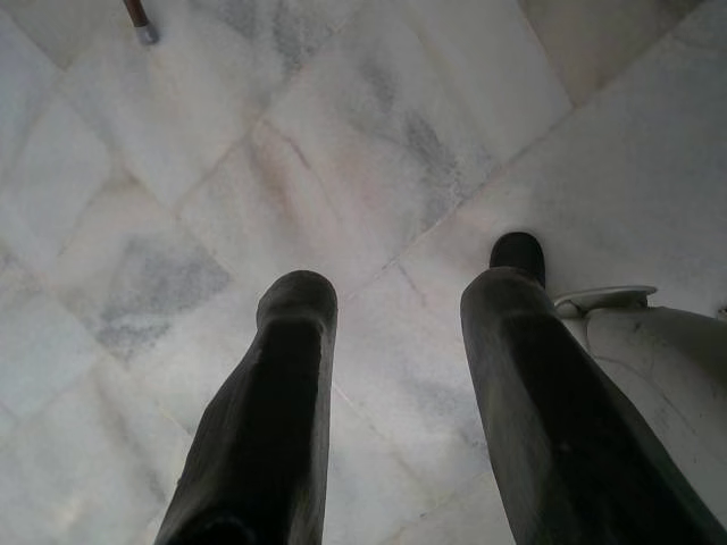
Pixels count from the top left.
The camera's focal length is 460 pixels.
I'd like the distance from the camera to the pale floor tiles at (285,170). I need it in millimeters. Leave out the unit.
639
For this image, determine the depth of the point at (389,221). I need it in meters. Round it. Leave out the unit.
0.62
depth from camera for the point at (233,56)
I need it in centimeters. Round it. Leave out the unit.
63
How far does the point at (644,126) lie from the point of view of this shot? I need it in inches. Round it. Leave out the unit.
22
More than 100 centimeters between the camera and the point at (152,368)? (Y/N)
N
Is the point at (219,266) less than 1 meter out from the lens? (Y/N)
Y
